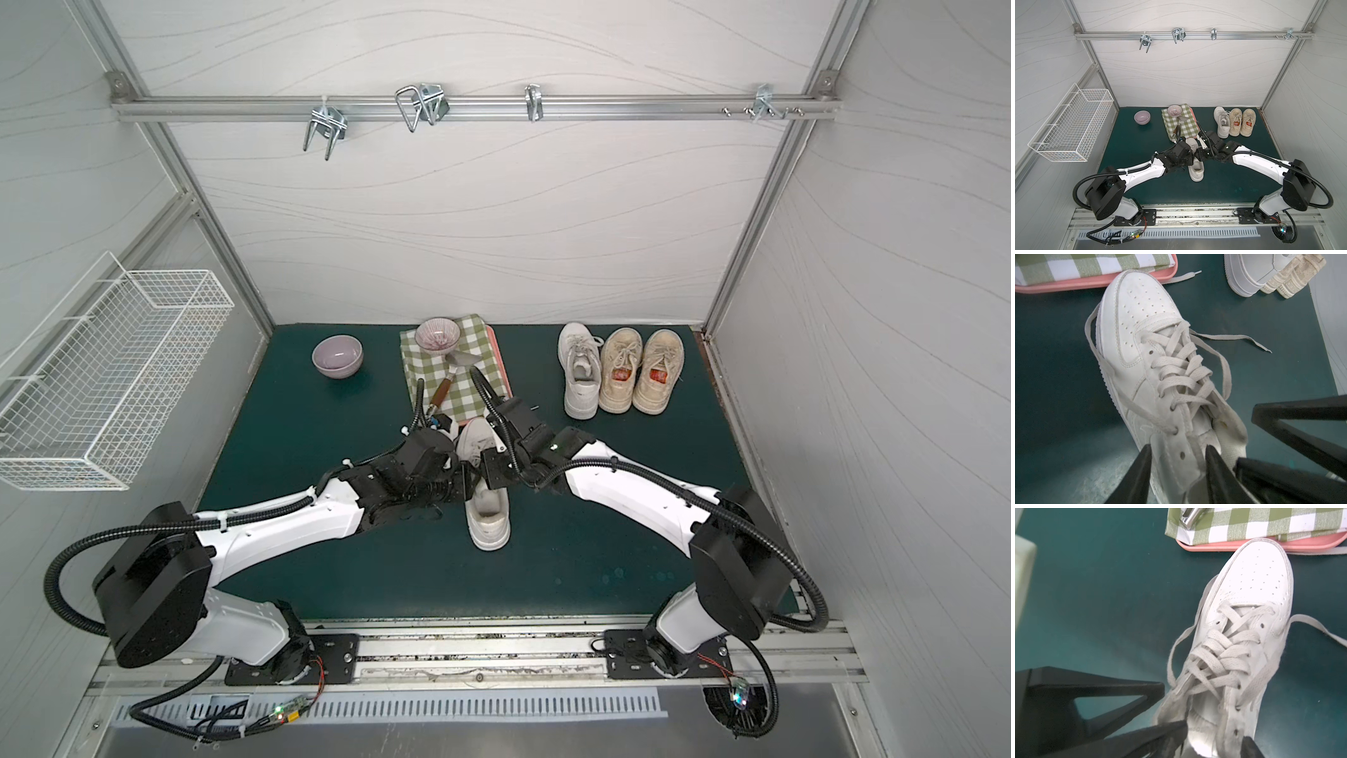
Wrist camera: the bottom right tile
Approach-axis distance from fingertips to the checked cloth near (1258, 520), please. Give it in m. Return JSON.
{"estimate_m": 0.193}

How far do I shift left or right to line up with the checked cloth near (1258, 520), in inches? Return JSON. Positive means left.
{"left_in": -2.7}

